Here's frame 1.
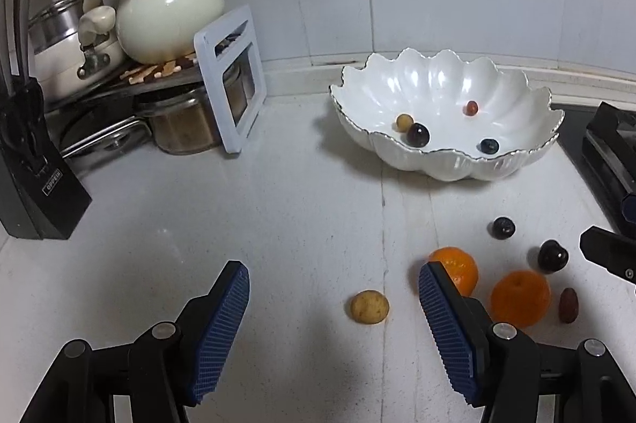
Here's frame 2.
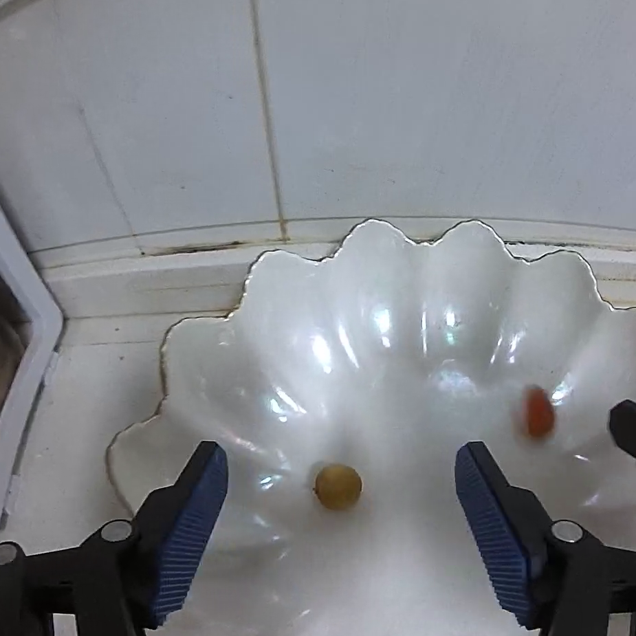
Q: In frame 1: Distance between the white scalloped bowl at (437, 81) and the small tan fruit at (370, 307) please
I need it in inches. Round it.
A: 15
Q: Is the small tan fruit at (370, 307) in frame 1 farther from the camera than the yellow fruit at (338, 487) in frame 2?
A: yes
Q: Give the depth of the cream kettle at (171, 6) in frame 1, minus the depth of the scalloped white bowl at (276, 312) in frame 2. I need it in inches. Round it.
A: 4
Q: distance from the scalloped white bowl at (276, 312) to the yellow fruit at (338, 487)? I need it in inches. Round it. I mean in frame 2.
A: 4
